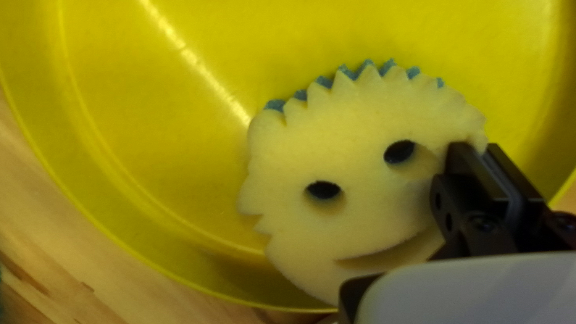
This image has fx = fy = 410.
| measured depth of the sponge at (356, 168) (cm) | 15.7 |
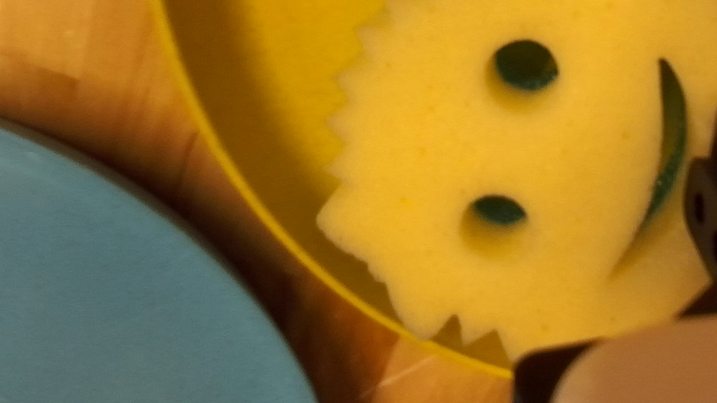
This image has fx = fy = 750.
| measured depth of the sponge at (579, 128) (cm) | 15.2 |
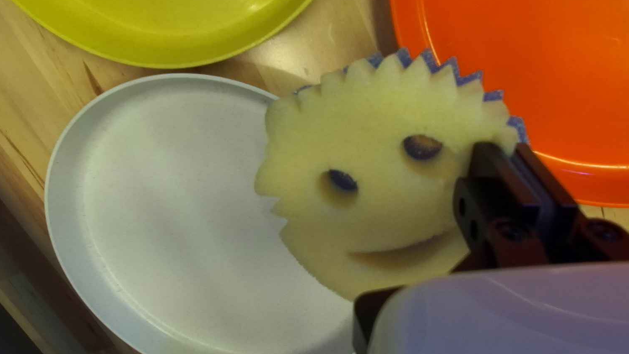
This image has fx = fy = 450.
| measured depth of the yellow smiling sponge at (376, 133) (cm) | 15.2 |
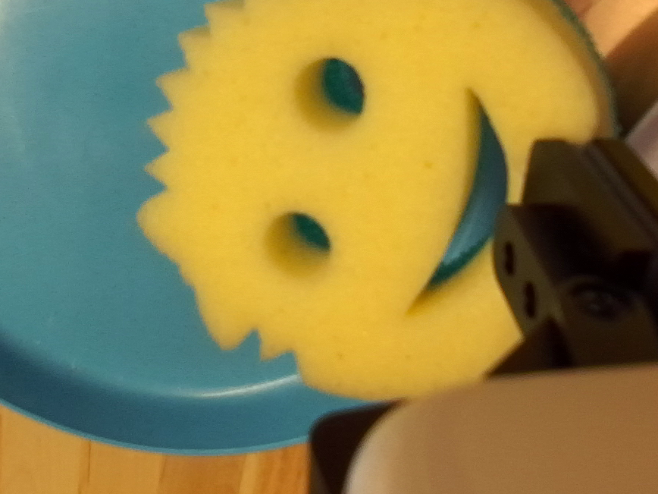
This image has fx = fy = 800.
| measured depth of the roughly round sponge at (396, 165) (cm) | 16.8 |
